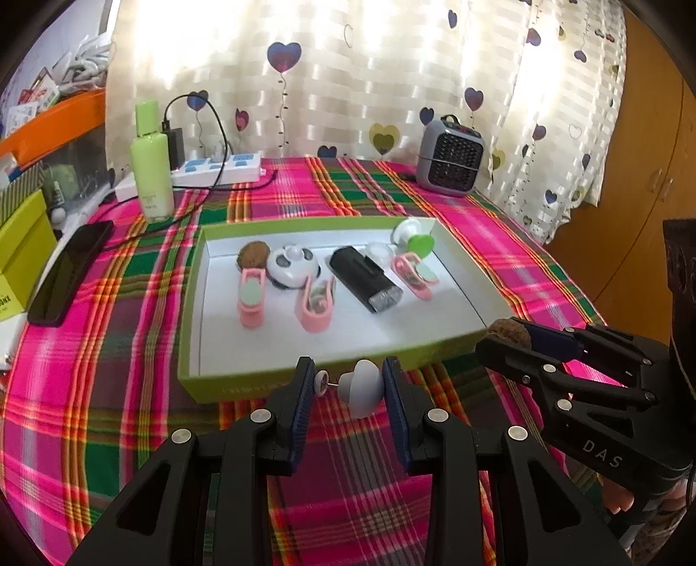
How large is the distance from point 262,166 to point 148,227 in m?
0.23

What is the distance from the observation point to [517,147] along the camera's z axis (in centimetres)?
54.7

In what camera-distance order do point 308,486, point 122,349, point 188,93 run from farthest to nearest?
point 188,93 > point 122,349 > point 308,486

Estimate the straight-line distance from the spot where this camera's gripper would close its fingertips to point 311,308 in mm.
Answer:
71

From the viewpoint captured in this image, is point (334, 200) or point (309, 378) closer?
point (309, 378)

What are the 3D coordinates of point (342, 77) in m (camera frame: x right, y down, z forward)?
(-0.011, -0.418, 0.388)

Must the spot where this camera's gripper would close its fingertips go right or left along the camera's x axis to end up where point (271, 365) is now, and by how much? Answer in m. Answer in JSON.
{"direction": "left", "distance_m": 0.050}

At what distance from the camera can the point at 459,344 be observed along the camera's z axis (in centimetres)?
17.4

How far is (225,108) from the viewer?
0.39 meters

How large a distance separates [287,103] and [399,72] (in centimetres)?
24.3

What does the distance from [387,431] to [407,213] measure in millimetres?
288

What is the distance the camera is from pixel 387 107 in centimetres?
46.5

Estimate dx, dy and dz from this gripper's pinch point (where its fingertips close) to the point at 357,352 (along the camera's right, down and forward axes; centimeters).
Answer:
(0.7, 0.5, 5.6)

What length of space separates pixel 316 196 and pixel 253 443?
1.103ft

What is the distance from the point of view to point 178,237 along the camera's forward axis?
247mm

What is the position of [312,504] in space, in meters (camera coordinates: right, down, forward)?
(-0.019, 0.112, 0.112)

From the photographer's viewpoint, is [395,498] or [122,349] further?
[122,349]

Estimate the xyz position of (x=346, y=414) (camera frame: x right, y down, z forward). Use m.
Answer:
(-0.001, 0.072, 0.153)

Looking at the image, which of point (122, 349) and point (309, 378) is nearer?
point (309, 378)

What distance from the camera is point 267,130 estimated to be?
1.416ft

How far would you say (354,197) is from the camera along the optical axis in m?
0.36

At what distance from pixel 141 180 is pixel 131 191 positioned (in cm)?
13.4

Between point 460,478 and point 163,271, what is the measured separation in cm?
26.5

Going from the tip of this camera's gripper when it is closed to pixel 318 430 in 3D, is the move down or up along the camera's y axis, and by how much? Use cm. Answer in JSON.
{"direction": "down", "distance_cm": 4.5}

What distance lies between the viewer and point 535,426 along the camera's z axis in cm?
15.6

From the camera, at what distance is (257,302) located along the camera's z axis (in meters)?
0.17

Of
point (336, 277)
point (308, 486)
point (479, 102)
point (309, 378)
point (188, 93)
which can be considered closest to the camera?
point (309, 378)
